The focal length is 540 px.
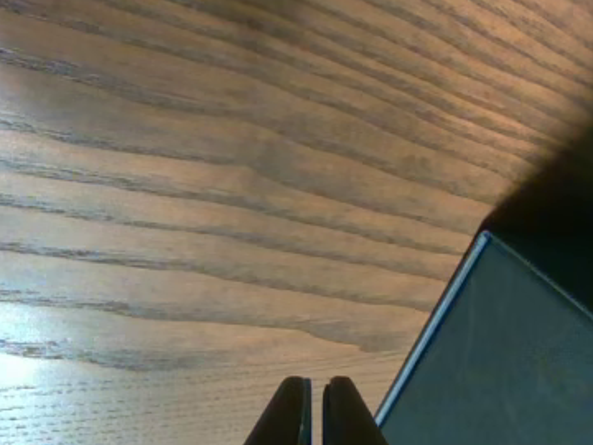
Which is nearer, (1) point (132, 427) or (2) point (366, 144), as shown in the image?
(2) point (366, 144)

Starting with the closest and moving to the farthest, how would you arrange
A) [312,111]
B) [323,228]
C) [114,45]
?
[114,45], [312,111], [323,228]

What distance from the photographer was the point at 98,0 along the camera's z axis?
101 mm

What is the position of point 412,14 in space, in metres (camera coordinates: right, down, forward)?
(0.029, -0.052, 0.131)

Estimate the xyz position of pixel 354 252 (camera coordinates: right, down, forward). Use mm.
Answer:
(19, 10, 171)

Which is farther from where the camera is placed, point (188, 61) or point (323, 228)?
point (323, 228)

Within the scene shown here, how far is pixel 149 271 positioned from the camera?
0.140 meters

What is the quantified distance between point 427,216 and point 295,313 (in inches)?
2.12

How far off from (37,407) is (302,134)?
4.13 inches

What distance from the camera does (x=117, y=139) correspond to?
4.63 inches

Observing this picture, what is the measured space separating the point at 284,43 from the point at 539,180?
11.9 cm

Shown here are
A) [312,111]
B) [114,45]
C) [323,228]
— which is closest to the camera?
[114,45]

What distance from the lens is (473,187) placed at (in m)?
0.178

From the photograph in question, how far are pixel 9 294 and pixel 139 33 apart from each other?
0.068 m

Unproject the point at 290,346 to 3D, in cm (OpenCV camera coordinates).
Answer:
(-0.2, 4.2, 18.3)

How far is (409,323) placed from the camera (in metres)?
0.207

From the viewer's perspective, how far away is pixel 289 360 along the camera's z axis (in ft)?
0.613

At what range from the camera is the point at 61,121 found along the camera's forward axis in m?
0.110

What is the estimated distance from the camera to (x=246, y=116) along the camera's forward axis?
0.127 m

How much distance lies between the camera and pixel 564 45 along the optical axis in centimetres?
15.9

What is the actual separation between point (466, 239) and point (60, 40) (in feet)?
0.480

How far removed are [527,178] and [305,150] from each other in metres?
0.094
